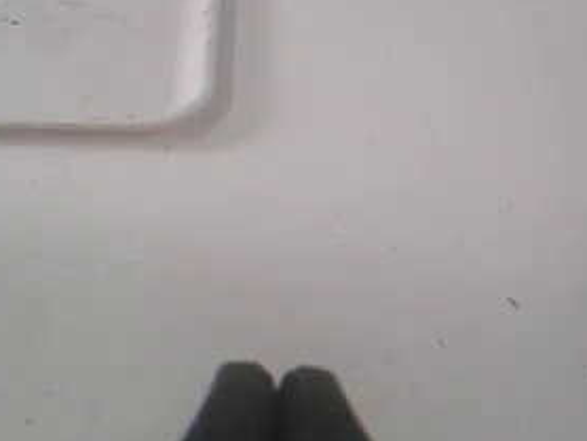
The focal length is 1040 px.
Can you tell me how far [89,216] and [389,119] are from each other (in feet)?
0.464

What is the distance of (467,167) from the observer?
43.1cm

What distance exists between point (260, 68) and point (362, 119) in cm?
6.1

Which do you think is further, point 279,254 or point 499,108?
point 499,108

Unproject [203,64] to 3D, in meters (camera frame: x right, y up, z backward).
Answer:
(-0.041, 0.072, -0.476)

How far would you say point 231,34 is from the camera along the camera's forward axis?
0.509 metres

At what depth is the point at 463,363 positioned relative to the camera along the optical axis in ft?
1.131

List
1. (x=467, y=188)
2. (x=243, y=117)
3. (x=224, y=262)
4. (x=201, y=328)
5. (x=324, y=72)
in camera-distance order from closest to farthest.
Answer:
(x=201, y=328)
(x=224, y=262)
(x=467, y=188)
(x=243, y=117)
(x=324, y=72)

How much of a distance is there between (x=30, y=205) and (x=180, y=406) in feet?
0.378

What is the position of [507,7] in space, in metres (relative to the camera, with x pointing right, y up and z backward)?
(0.113, 0.112, -0.546)

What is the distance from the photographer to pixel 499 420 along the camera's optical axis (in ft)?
1.074

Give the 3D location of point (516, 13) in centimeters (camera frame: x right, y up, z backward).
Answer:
(11.6, 10.8, -54.0)

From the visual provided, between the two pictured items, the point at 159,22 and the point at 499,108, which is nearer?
the point at 499,108

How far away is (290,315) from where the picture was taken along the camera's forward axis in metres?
0.357

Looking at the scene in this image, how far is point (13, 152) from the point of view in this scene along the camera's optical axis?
0.421 metres

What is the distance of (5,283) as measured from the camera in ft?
1.189

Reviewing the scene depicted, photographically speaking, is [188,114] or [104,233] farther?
[188,114]

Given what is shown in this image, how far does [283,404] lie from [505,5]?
474mm

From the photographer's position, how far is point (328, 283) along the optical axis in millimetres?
371

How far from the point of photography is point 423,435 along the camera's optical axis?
1.052ft

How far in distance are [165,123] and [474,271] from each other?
0.143 m

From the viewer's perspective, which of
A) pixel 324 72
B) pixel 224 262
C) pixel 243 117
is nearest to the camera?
pixel 224 262

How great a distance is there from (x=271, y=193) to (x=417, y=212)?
5.7 cm
